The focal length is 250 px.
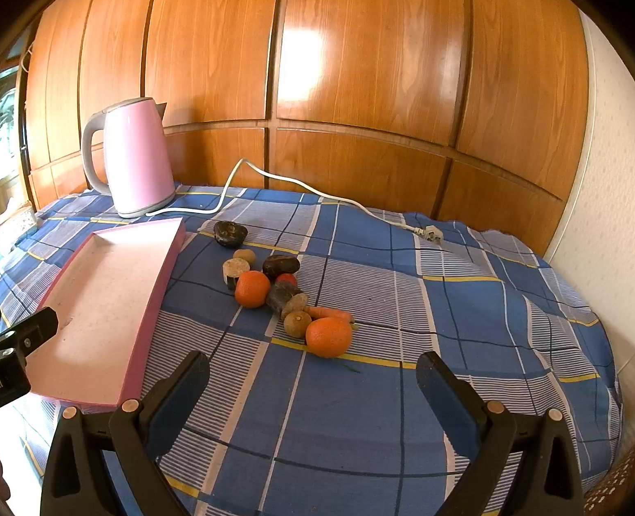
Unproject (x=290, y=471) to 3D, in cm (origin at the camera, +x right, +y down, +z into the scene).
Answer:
(-1.7, 14.2, 12.3)

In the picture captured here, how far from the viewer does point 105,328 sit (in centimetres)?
18.8

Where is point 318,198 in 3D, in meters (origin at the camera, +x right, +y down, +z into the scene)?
(0.002, -0.117, 0.485)

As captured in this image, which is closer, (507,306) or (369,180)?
(507,306)

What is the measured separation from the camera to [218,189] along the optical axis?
1.698 feet

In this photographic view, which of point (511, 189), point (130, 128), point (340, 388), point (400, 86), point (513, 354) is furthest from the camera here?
point (511, 189)

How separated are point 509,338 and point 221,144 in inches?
25.73

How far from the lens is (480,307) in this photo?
28.7 centimetres

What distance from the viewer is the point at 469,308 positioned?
11.31 inches

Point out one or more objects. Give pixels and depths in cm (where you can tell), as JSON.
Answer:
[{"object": "tray", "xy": [154, 303], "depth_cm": 20.9}, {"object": "small brown fruit", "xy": [297, 323], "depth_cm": 22.0}, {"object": "carrot", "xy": [327, 313]}]

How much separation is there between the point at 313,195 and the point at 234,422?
0.428 metres

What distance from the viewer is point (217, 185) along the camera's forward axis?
1.855ft

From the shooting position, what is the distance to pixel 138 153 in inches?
14.03

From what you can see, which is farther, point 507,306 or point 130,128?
point 130,128

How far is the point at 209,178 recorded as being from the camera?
0.557 m

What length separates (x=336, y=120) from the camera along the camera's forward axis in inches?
17.81

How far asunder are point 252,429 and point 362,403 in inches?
3.52

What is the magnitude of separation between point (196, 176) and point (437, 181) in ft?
1.850
